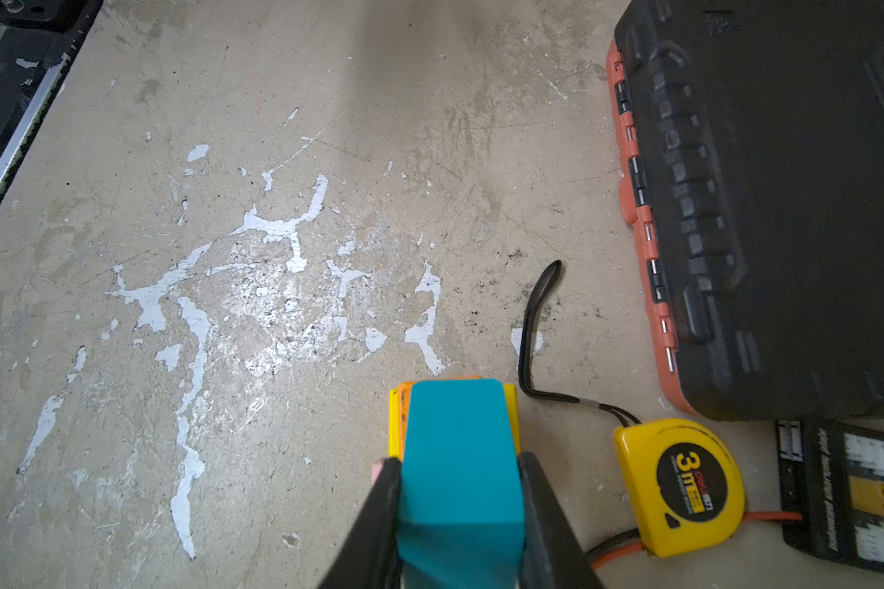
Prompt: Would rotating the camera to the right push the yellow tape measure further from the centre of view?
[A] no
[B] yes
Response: A

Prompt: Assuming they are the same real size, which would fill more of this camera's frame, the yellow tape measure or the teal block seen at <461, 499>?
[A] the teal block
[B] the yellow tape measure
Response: A

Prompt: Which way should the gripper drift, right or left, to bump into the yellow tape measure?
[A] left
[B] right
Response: B

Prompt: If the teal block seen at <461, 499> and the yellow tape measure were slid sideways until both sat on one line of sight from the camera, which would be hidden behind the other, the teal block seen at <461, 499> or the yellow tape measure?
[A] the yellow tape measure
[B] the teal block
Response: A

